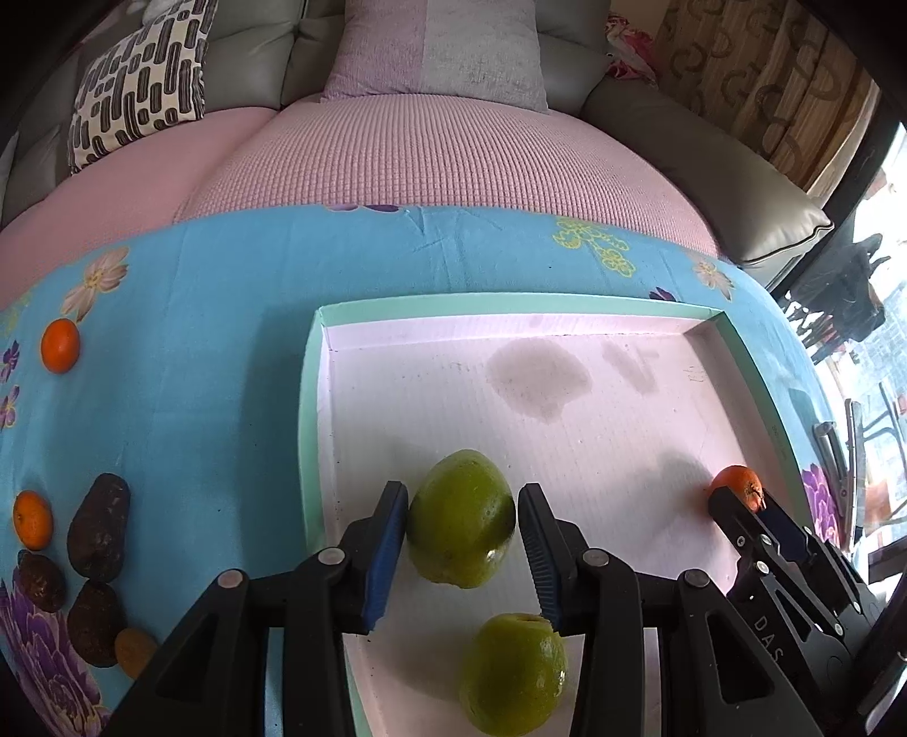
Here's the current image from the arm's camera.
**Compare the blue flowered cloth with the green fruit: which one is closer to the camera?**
Of the blue flowered cloth and the green fruit, the one in front from the camera's view is the green fruit.

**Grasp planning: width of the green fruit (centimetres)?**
The breadth of the green fruit is about 3.5 cm.

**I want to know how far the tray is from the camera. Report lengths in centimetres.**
The distance from the camera to the tray is 12.2 cm.

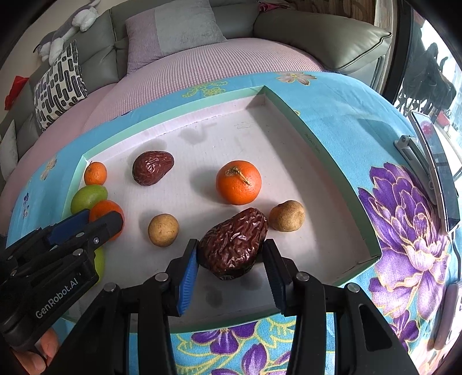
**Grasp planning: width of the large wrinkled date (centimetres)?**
The breadth of the large wrinkled date is about 3.3 cm.

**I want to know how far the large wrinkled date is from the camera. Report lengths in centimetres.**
The distance from the camera to the large wrinkled date is 10.4 cm.

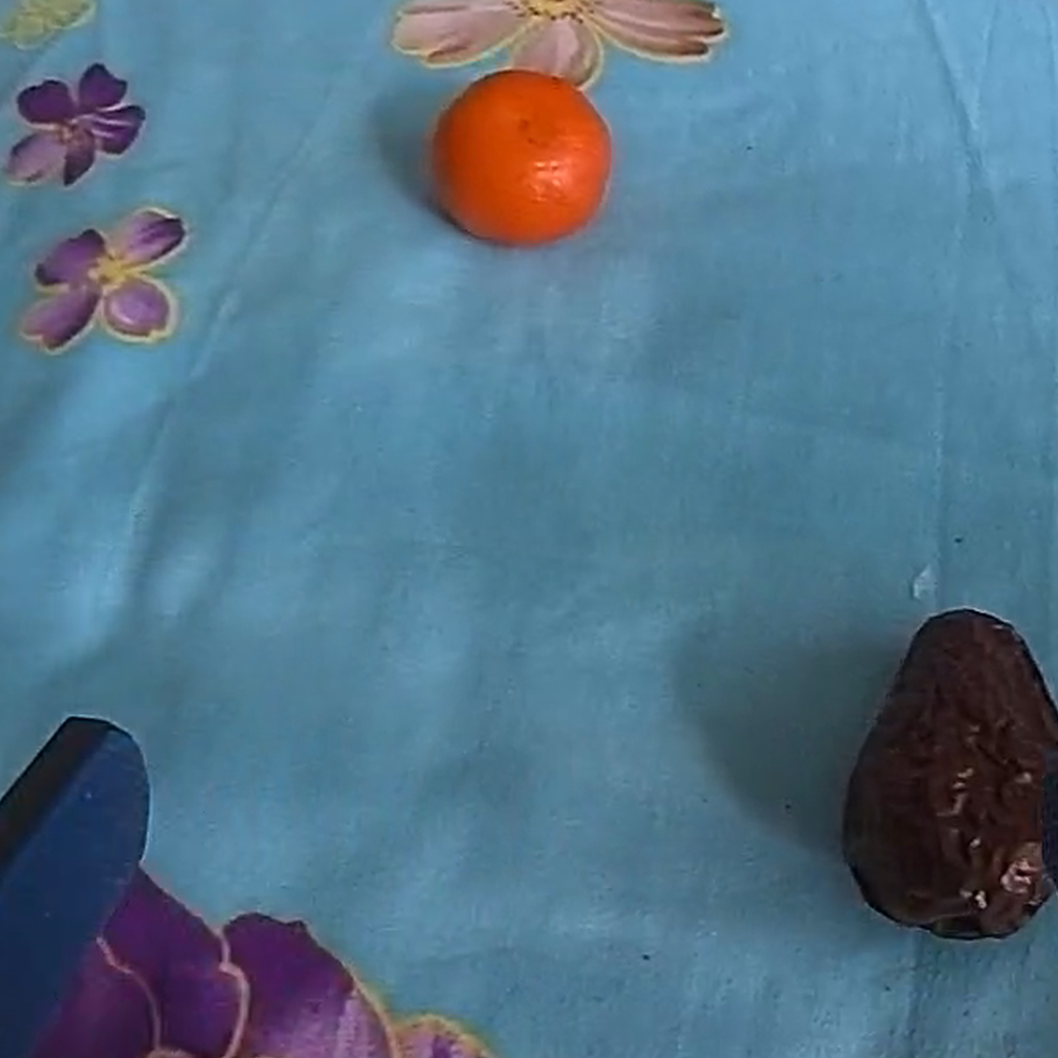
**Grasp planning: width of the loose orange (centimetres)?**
The breadth of the loose orange is about 3.7 cm.

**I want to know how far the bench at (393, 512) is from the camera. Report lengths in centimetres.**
The distance from the camera to the bench is 18.9 cm.

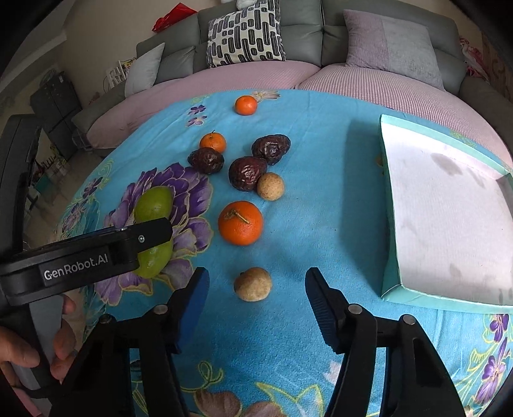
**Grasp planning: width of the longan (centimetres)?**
The breadth of the longan is about 2.5 cm.

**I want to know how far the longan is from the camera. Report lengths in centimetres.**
The distance from the camera to the longan is 11.7 cm.

